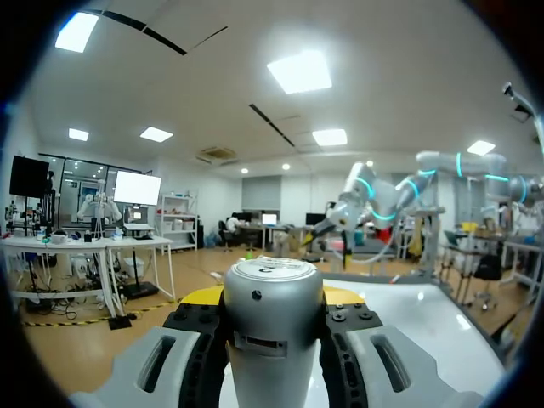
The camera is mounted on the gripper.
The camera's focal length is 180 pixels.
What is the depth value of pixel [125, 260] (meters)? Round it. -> Its depth is about 2.05 m.
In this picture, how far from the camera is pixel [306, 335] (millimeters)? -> Around 76 mm.
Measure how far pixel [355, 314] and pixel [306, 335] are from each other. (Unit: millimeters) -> I get 27 mm.
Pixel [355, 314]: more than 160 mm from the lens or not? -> Nope
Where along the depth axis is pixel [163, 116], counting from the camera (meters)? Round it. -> Looks like 2.31 m.
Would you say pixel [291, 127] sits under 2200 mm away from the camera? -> Nope
